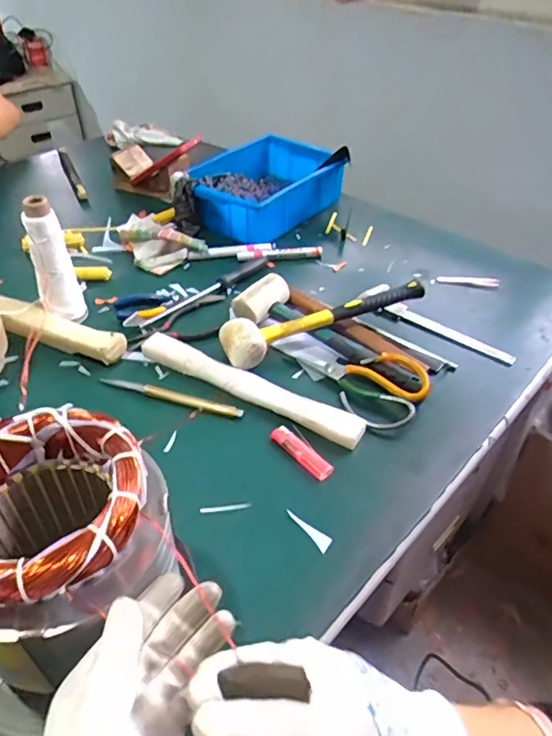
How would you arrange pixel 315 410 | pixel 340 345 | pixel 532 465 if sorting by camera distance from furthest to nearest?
pixel 532 465
pixel 340 345
pixel 315 410

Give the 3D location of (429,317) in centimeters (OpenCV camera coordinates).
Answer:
(22.7, -7.4, 77.1)

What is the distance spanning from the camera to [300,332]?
71.0 cm

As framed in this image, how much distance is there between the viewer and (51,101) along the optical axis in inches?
93.82

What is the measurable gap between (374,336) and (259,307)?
6.36 inches

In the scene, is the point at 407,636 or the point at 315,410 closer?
the point at 315,410

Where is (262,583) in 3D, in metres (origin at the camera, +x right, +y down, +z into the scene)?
(-0.012, 0.194, 0.471)

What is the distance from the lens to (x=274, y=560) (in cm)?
48.6

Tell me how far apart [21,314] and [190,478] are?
1.109 ft

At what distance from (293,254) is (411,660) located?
0.914 meters

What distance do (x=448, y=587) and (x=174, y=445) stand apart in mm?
950

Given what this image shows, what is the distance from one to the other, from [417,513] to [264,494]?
0.508 feet

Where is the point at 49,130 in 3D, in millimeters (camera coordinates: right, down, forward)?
(-1007, -1059, 2329)

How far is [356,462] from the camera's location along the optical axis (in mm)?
562

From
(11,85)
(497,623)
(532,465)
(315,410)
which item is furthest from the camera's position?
(11,85)

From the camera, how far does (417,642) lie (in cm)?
117.2

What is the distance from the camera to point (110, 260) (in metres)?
0.868

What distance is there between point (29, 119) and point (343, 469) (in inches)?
96.84

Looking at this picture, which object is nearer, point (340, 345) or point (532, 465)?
point (340, 345)

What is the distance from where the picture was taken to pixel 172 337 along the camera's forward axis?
2.309ft

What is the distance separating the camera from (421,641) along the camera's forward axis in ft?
3.853

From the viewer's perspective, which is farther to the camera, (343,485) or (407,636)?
(407,636)

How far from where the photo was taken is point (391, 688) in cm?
30.0
